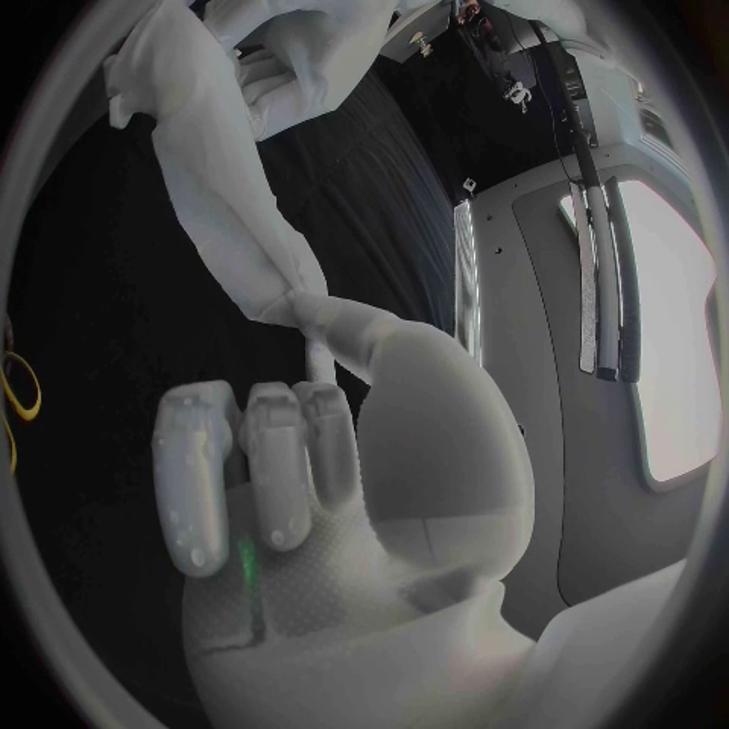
* **shallower of the surface at [328, 246] and the surface at [523, 378]:** The surface at [328, 246].
* **Euclidean the surface at [532, 289]–the surface at [328, 246]:** 158 cm.
* **more distant: the surface at [392, 154] or the surface at [245, 360]:** The surface at [392, 154].
* **the surface at [523, 378] ↔ the surface at [486, 322] distance:** 52 cm.
* **3D dist the surface at [245, 360] to the surface at [392, 154]:** 159 cm.
